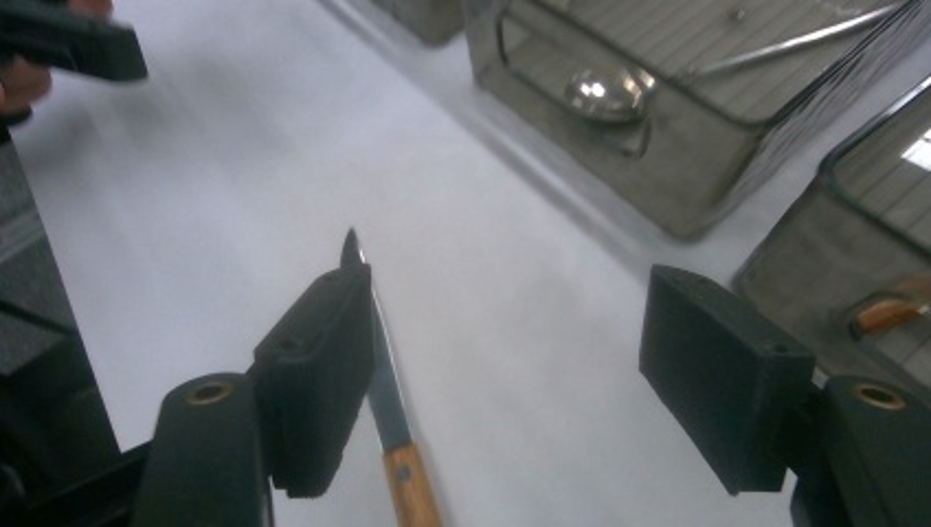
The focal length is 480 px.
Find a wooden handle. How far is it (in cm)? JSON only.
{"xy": [411, 495], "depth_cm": 16.9}
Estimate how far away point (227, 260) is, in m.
0.237
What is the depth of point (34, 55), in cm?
17.9
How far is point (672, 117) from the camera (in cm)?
15.9
